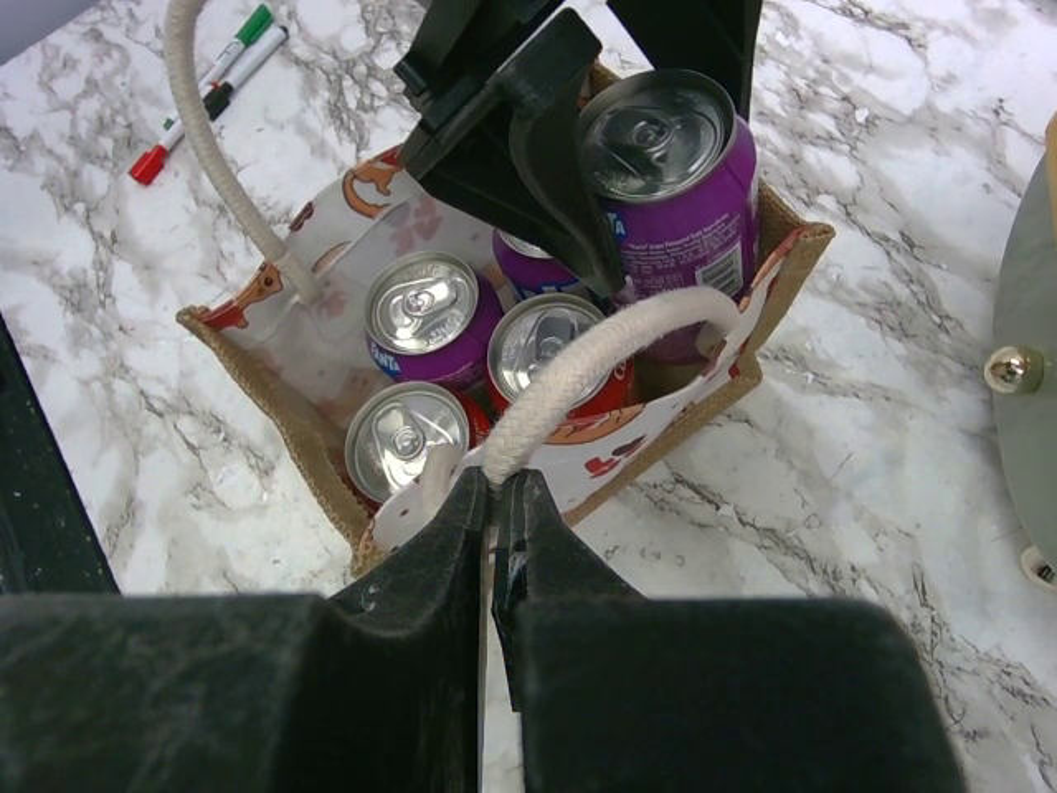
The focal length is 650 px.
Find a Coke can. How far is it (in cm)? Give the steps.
Position in the image: (413, 417)
Edge pixels: (347, 469), (463, 396)
Size in pixels = sqrt((463 - 347)^2 + (469 - 396)^2) = 137 px
Actual size: about 5.6 cm
Depth = focal length * actual size / size in pixels = 650 * 5.6 / 137 = 26.6 cm
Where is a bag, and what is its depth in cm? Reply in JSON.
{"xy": [294, 356], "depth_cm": 30.6}
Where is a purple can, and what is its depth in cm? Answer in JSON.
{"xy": [669, 149], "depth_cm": 20.3}
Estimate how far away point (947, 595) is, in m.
0.315
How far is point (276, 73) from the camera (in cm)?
53.7
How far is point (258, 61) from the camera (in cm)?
54.1
